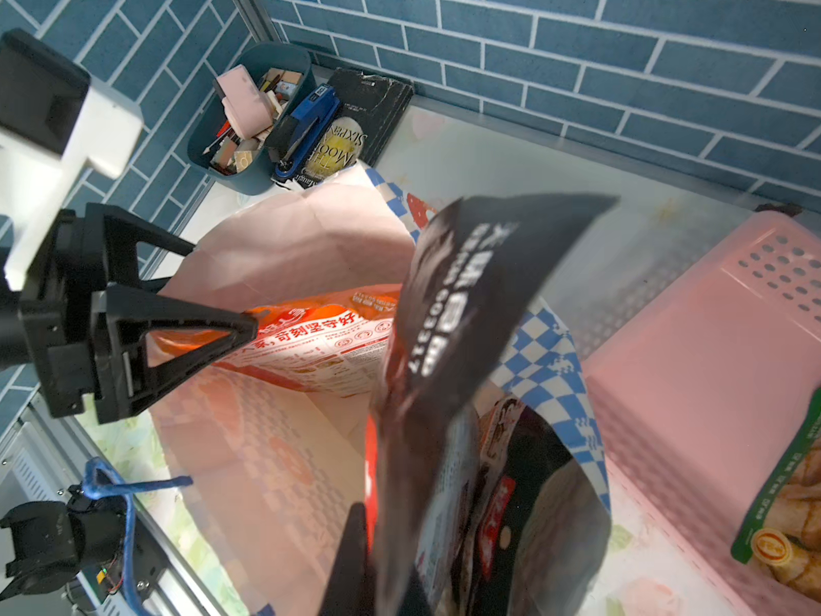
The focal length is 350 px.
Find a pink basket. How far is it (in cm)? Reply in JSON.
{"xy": [705, 377], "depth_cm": 35.7}
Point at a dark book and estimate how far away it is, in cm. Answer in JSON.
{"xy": [374, 97], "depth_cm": 55.9}
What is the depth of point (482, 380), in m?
0.07
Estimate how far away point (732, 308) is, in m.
0.36
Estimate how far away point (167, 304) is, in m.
0.17
